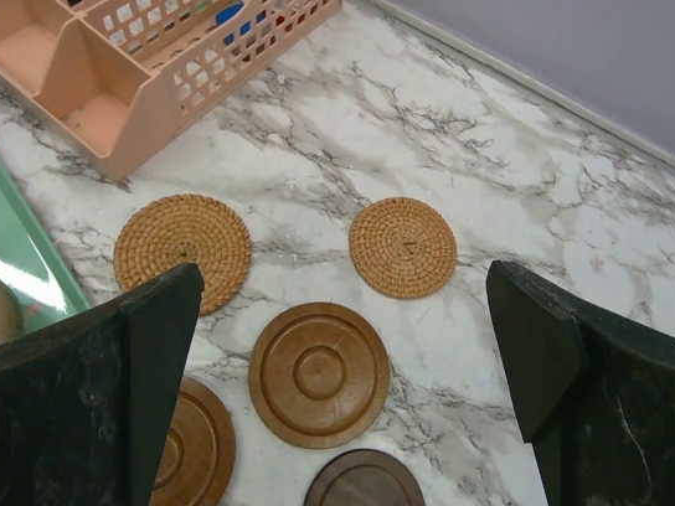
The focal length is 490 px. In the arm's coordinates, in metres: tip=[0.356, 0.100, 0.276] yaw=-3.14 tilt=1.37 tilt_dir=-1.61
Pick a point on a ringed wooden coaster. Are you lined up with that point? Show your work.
Ringed wooden coaster: pixel (319, 372)
Where the gripper would land if lowered vertically: (287, 389)
Error right in the picture ≈ 0.024 m
Error up in the picture ≈ 0.013 m
Picture right, in the arm's axes = (cos(yaw), sin(yaw)) = (cos(-3.14), sin(-3.14)) = (-1.000, -0.002)
Picture up, in the arm's axes = (-sin(yaw), cos(yaw)) = (0.002, -1.000)
Move = error right × picture right + error up × picture up = 0.024 × (-1.000, -0.002) + 0.013 × (0.002, -1.000) = (-0.024, -0.013) m
New position = tip + move = (0.356, 0.100) + (-0.024, -0.013) = (0.332, 0.087) m
Distance to move = √((-0.024)² + (-0.013)²) = 0.027 m
Lined up (within 0.02 m)? 0.027 ≥ 0.02, so no
